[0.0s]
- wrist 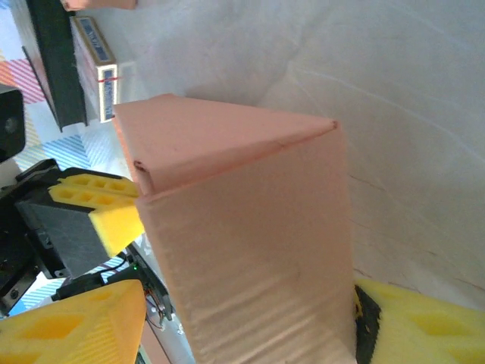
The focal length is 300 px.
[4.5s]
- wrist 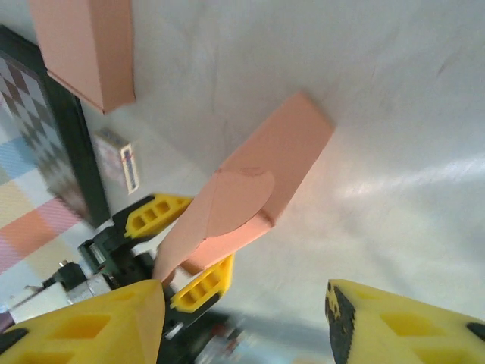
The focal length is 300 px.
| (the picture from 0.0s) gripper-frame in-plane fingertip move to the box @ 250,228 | 0.1 cm to the right / 3.6 cm up. |
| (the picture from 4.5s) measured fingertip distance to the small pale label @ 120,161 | 38.1 cm. |
